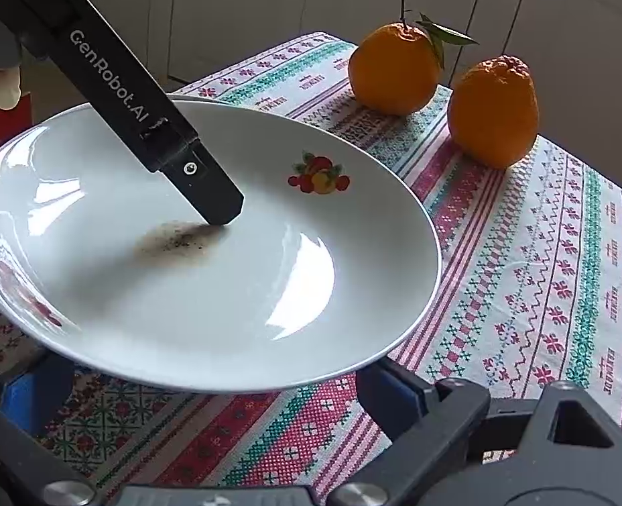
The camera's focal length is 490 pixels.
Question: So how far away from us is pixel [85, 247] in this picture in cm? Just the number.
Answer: 16.1

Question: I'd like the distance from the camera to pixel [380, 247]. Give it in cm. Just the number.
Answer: 18.0

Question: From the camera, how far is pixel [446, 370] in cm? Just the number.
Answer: 24.5

